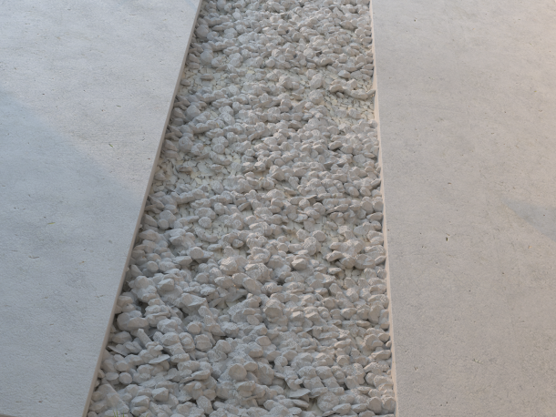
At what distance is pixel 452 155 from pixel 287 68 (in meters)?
0.85

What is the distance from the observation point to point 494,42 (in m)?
4.18

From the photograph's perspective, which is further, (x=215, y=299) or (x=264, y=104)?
(x=264, y=104)

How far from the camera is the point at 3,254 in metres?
2.26

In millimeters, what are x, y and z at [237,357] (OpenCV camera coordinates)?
(-113, 415, 2213)

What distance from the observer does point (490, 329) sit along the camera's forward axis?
2550 millimetres

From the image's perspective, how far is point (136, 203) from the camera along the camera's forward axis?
2.56 metres

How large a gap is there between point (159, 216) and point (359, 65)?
1.48 meters

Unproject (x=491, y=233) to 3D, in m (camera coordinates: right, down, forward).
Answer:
(0.77, 0.09, 2.94)

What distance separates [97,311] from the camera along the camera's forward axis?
217cm

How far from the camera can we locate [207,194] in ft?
9.24

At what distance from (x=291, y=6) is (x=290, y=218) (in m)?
1.63

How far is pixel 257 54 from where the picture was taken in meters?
3.66

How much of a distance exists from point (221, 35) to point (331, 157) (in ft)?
3.20

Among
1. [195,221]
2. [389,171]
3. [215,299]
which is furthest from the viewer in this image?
[389,171]

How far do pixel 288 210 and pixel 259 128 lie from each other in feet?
1.59

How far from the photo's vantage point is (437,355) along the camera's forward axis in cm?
241

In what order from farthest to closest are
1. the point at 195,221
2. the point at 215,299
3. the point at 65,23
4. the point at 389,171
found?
the point at 65,23
the point at 389,171
the point at 195,221
the point at 215,299

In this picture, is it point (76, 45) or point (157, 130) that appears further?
point (76, 45)

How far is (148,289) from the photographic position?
7.70 feet

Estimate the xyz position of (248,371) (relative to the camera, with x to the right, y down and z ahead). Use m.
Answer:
(-0.08, 0.45, 2.22)

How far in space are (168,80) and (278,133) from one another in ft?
1.55
